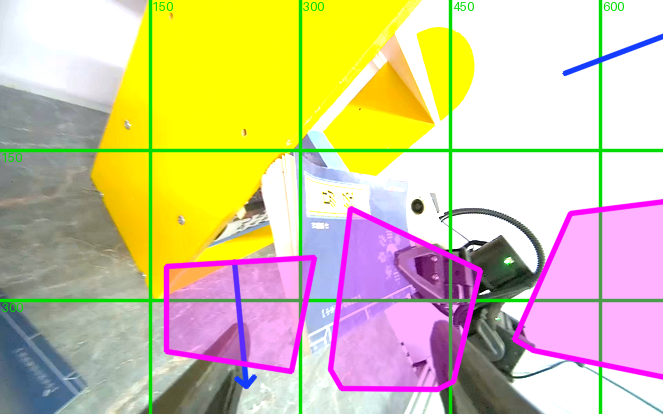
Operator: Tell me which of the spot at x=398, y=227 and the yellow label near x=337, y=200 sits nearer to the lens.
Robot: yellow label near x=337, y=200
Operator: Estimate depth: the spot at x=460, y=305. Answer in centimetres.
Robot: 28.8
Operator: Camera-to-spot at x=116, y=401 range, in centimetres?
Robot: 24.6
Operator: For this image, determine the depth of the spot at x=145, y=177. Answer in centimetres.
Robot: 27.5
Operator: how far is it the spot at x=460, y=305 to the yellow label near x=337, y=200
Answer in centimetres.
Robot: 20.8
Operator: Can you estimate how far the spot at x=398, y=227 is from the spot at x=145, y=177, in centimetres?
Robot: 30.6
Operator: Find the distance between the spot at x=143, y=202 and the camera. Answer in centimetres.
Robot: 28.6
